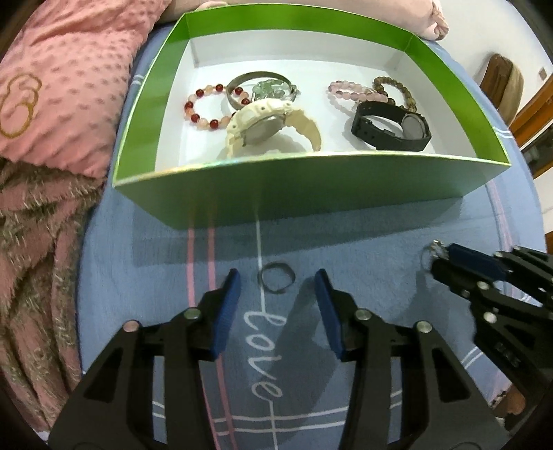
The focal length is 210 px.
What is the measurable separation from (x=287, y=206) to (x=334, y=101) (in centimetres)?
13.2

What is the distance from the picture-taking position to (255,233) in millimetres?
139

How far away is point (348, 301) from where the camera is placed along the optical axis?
9.0 centimetres

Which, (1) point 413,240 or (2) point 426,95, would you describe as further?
(2) point 426,95

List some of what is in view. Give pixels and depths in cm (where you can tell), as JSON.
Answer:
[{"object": "white watch", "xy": [266, 126], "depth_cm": 13.3}, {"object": "green box", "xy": [304, 162], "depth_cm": 7.7}, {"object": "pink blanket", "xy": [62, 90]}, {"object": "thin dark ring", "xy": [276, 281]}, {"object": "black watch", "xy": [392, 126], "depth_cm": 17.6}]

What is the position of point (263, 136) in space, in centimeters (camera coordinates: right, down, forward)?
(-0.9, -6.0, 14.5)

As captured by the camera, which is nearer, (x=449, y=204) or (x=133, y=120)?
(x=133, y=120)

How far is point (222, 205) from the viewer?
10.6 cm

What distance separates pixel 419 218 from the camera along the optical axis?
0.493 feet

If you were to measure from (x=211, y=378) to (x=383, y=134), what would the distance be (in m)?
0.218

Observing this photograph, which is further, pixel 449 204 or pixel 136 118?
pixel 449 204

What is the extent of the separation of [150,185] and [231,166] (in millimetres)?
34

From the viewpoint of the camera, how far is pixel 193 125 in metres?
0.159

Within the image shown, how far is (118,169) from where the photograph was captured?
0.220ft

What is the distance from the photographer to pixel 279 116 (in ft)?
0.422

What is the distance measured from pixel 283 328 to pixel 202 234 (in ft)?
0.266

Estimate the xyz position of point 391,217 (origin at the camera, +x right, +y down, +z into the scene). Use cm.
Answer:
(9.0, -0.3, 14.9)

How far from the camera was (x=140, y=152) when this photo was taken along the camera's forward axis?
0.287 feet
